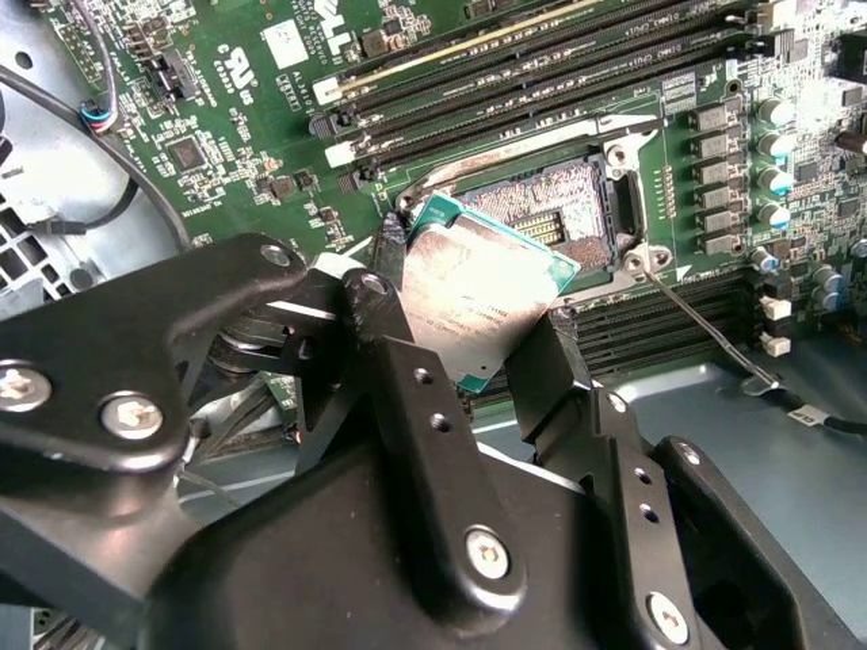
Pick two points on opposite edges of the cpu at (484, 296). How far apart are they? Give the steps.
Physical span ~ 4.2 cm
Opposite edges: (408, 234), (527, 332)
Apparent span = sqrt((527 - 408)**2 + (332 - 234)**2) = 154 px
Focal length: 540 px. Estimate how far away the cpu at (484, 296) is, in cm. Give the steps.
Depth = focal length * physical span / apparent span = 540 * 4.2 / 154 = 14.7 cm
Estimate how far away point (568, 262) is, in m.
0.14
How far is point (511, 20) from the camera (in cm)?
17.9
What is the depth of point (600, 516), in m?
0.09
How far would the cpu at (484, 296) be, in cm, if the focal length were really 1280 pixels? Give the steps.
Depth = focal length * physical span / apparent span = 1280 * 4.2 / 154 = 34.9 cm
